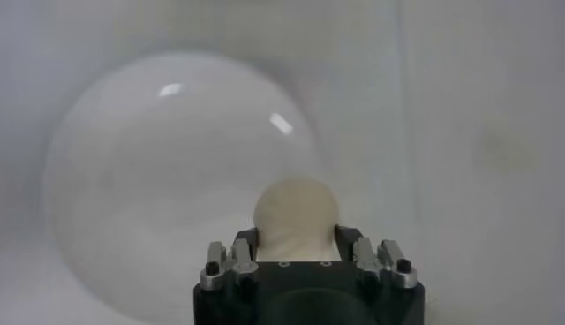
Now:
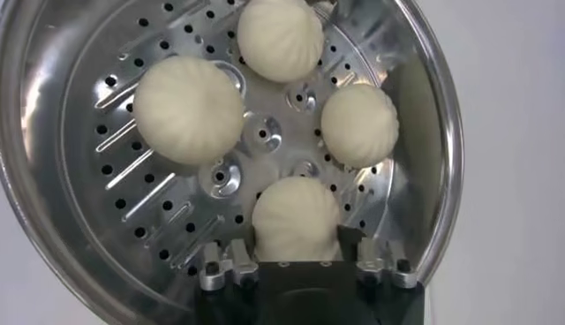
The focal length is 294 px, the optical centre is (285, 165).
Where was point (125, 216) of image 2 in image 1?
out of view
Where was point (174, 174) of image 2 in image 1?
out of view
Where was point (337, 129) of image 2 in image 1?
out of view
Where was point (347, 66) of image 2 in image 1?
out of view
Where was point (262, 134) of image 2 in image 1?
out of view
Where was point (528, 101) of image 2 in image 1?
out of view
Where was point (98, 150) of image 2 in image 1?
out of view
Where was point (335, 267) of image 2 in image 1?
on the gripper
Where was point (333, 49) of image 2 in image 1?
out of view
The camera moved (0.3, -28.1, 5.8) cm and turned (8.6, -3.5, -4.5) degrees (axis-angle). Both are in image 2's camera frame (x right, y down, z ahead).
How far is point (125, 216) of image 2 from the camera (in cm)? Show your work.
Match in image 1: out of view, so can't triangulate
Estimated depth: about 19.6 cm
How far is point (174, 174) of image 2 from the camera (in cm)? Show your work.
Match in image 1: out of view, so can't triangulate
Estimated depth: about 21.4 cm
